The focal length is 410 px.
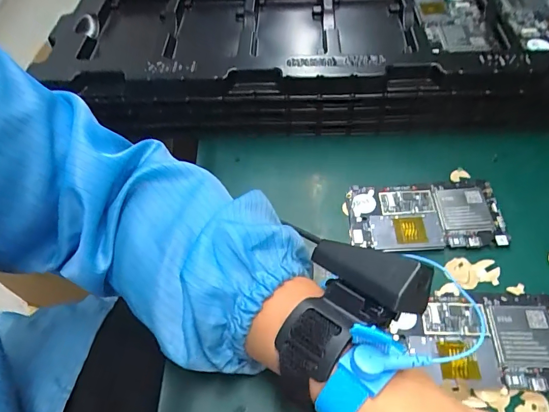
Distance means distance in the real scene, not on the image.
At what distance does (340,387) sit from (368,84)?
0.879 ft

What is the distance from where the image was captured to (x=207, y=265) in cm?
24.0

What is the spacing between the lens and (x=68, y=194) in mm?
268

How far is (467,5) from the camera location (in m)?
0.434

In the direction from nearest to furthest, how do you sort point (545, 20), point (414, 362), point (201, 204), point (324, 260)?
1. point (414, 362)
2. point (324, 260)
3. point (201, 204)
4. point (545, 20)

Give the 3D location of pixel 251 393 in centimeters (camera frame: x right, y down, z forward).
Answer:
(-1.5, 12.6, 27.3)

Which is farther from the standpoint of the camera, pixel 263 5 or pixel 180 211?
pixel 263 5

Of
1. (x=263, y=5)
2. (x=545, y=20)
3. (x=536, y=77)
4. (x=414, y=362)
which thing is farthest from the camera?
(x=263, y=5)

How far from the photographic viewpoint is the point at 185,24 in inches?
18.51

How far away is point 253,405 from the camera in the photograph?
0.269 metres

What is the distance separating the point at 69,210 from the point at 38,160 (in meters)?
0.037

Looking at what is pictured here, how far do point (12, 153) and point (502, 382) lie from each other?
0.339m

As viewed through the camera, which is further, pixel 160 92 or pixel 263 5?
pixel 263 5

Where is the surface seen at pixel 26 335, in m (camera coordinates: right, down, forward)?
(-0.255, 0.133, 0.430)

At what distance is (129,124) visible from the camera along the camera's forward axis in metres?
0.402

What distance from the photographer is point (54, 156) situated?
26.3 cm

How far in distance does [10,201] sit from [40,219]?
0.023 meters

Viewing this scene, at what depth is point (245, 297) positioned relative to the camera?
9.40 inches

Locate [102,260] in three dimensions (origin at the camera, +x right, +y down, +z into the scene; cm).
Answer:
(-11.8, 3.8, 28.5)

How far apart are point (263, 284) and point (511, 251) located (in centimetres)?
21.3

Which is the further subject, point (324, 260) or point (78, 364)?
point (78, 364)

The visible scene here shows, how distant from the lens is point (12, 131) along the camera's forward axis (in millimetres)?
245

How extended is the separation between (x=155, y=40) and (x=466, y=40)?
0.312 metres
